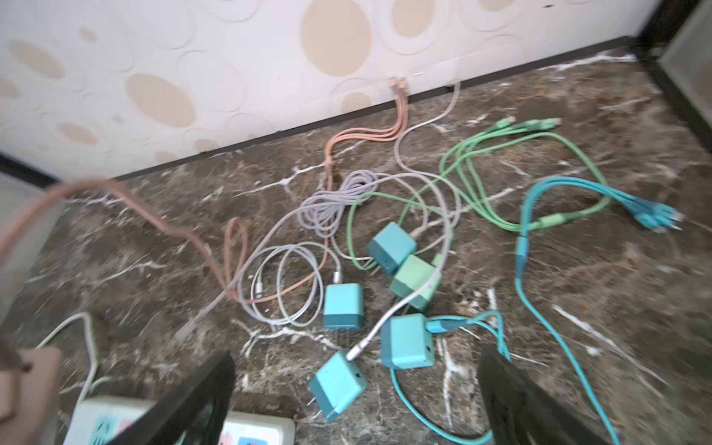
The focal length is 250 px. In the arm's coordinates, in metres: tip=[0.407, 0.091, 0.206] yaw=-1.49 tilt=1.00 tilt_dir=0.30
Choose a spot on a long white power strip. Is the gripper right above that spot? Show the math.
Long white power strip: at (105, 414)
Where the gripper would land: (409, 362)
Error right in the image ≈ -0.374 m
Error up in the image ≈ -0.048 m
Image right, in the arm's axes = (cos(yaw), sin(yaw)) = (cos(-1.49), sin(-1.49)) = (0.081, -0.997)
Image up, in the arm's axes = (-sin(yaw), cos(yaw)) = (0.997, 0.081)
Move = error right × image right + error up × image up = -0.374 × (0.081, -0.997) + (-0.048) × (0.997, 0.081) = (-0.078, 0.369) m
Target = tip + move = (0.407, 0.091) + (-0.078, 0.369) = (0.329, 0.460) m
Length of the move = √((-0.078)² + 0.369²) = 0.377 m
Lined up (within 0.02 m)? 0.377 ≥ 0.02, so no
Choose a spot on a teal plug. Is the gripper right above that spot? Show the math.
Teal plug: at (406, 340)
Where the gripper would land: (409, 362)
Error right in the image ≈ -0.002 m
Error up in the image ≈ 0.017 m
Image right, in the arm's axes = (cos(yaw), sin(yaw)) = (cos(-1.49), sin(-1.49)) = (0.081, -0.997)
Image up, in the arm's axes = (-sin(yaw), cos(yaw)) = (0.997, 0.081)
Move = error right × image right + error up × image up = -0.002 × (0.081, -0.997) + 0.017 × (0.997, 0.081) = (0.017, 0.003) m
Target = tip + move = (0.407, 0.091) + (0.017, 0.003) = (0.424, 0.094) m
Length of the move = √(0.017² + 0.003²) = 0.017 m
Lined up (within 0.02 m)? 0.017 < 0.02, so yes
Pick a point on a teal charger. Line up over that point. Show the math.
Teal charger: at (391, 244)
Where the gripper would land: (409, 362)
Error right in the image ≈ -0.008 m
Error up in the image ≈ 0.111 m
Image right, in the arm's axes = (cos(yaw), sin(yaw)) = (cos(-1.49), sin(-1.49)) = (0.081, -0.997)
Image up, in the arm's axes = (-sin(yaw), cos(yaw)) = (0.997, 0.081)
Move = error right × image right + error up × image up = -0.008 × (0.081, -0.997) + 0.111 × (0.997, 0.081) = (0.110, 0.017) m
Target = tip + move = (0.407, 0.091) + (0.110, 0.017) = (0.517, 0.108) m
Length of the move = √(0.110² + 0.017²) = 0.111 m
Lined up already (within 0.02 m)? 0.111 ≥ 0.02, so no
